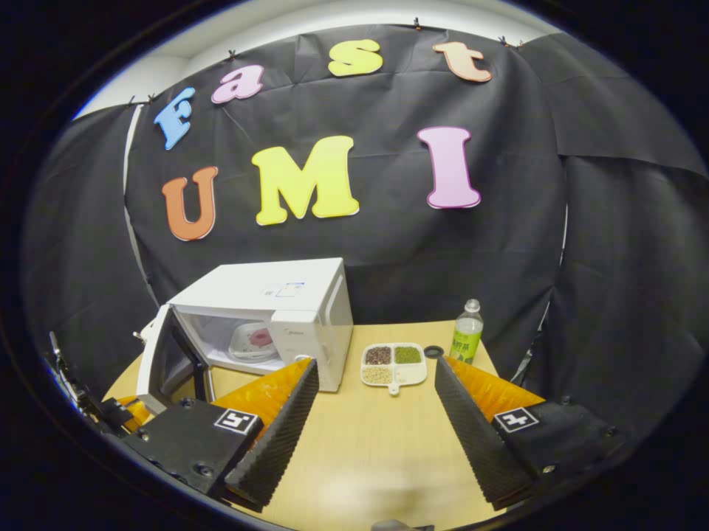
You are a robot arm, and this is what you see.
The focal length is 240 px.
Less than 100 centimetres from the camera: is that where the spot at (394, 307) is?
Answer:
yes
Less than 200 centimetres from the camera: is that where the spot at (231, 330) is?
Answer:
yes
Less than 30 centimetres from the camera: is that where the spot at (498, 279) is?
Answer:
no
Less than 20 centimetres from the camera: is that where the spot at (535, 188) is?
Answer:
no
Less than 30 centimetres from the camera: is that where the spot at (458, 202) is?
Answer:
no
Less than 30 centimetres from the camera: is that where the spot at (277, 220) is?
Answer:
no
